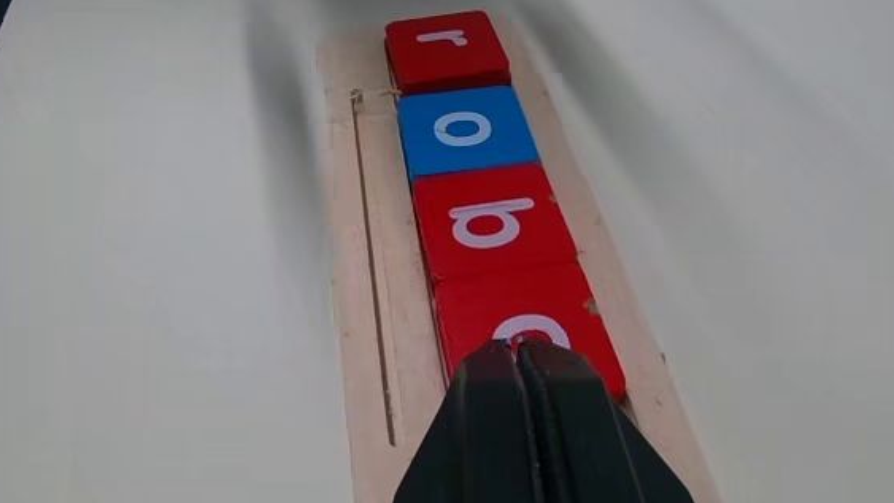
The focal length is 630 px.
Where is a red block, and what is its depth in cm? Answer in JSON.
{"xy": [451, 51], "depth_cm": 16.3}
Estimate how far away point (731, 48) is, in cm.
19.3
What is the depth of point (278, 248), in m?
0.15
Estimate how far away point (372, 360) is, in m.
0.13
